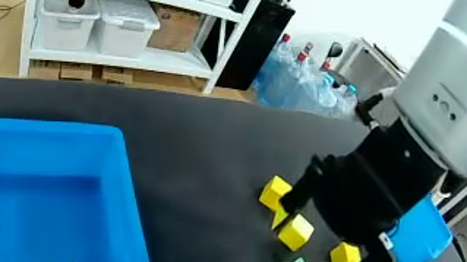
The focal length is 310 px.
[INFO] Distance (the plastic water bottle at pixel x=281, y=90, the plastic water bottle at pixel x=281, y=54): 24.8 cm
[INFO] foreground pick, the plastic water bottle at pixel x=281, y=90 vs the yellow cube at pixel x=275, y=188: the yellow cube
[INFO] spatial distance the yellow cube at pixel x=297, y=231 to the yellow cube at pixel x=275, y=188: 6.6 cm
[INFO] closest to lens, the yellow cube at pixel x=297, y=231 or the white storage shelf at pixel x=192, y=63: the yellow cube
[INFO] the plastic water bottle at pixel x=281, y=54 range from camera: 197.0 cm
